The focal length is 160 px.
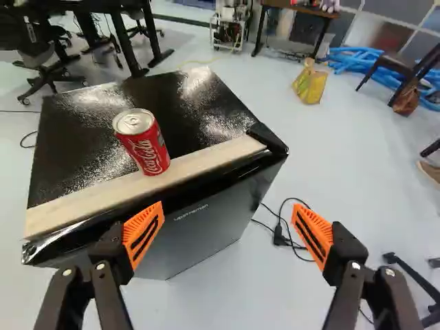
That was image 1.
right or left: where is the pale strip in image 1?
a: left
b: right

a

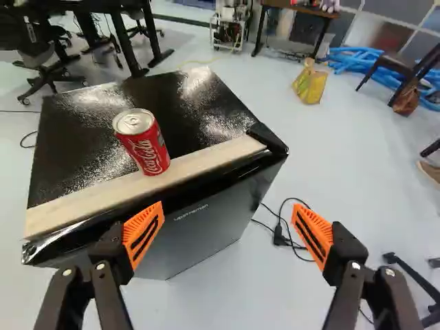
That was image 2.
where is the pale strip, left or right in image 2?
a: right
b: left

b

